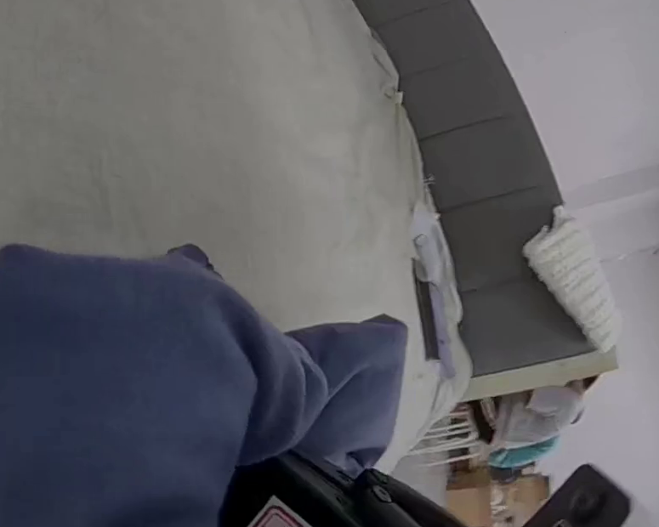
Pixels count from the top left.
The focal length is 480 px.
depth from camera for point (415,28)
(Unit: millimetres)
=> 1065 millimetres.
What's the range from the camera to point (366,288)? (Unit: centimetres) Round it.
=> 43 centimetres.
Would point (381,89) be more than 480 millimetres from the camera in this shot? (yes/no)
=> Yes.
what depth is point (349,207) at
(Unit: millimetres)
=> 442 millimetres.
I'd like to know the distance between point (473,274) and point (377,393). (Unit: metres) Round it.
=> 0.82 metres.
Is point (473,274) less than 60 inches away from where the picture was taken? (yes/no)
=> Yes.
